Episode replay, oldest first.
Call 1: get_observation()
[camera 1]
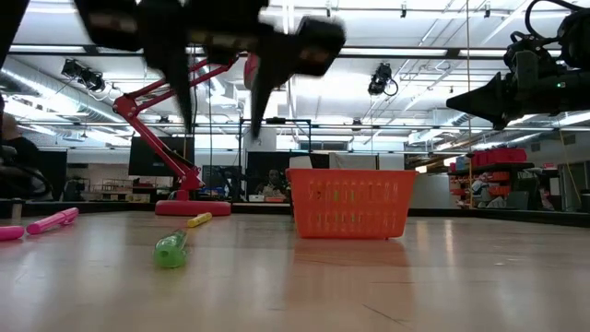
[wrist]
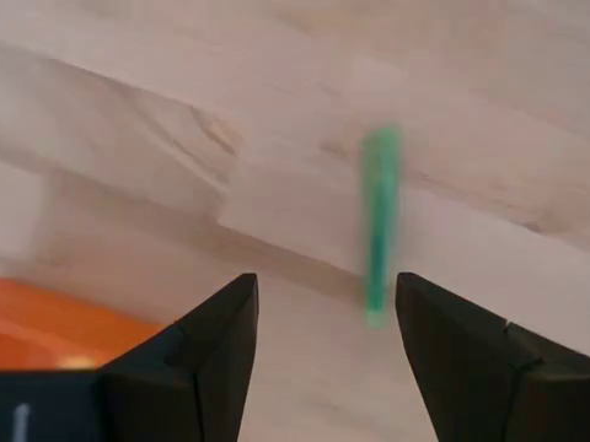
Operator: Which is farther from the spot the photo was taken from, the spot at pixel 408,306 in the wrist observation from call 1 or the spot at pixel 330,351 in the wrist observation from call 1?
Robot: spot at pixel 330,351 in the wrist observation from call 1
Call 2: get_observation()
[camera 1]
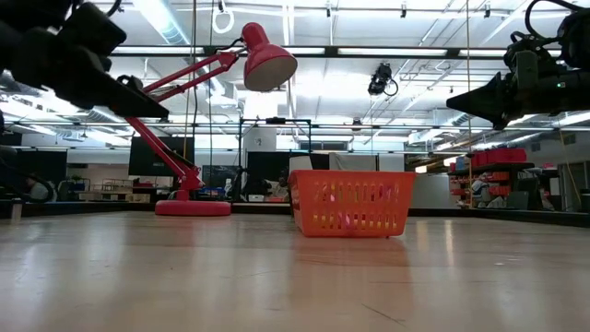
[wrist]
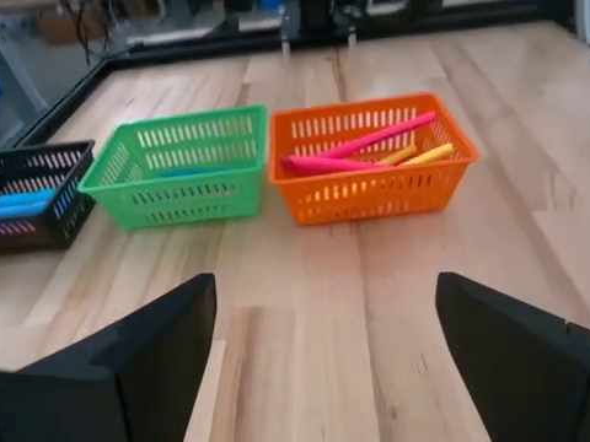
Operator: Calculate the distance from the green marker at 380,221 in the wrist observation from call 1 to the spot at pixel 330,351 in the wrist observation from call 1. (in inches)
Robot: 2.6
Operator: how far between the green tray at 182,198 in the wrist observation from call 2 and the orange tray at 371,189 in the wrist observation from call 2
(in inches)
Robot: 6.1
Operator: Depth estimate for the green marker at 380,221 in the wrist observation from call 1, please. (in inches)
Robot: 7.1
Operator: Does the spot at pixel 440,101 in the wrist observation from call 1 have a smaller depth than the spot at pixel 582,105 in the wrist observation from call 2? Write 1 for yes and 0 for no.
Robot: 1
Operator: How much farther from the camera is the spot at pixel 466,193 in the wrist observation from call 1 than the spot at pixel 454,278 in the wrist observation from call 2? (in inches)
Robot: 3.1
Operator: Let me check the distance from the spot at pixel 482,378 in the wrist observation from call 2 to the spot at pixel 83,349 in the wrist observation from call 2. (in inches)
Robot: 3.1
